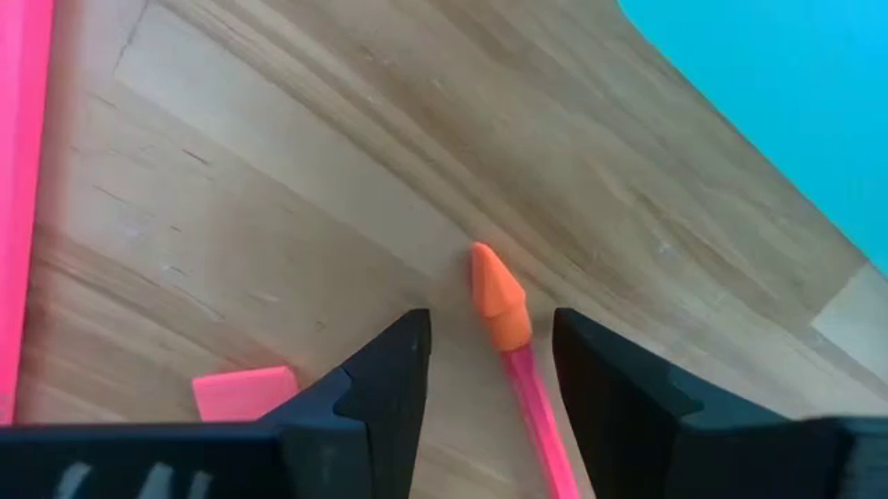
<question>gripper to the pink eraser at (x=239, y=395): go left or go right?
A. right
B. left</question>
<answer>B</answer>
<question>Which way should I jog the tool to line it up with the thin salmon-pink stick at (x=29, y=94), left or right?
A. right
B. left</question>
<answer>B</answer>
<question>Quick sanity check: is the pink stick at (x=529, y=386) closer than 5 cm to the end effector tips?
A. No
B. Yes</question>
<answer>B</answer>
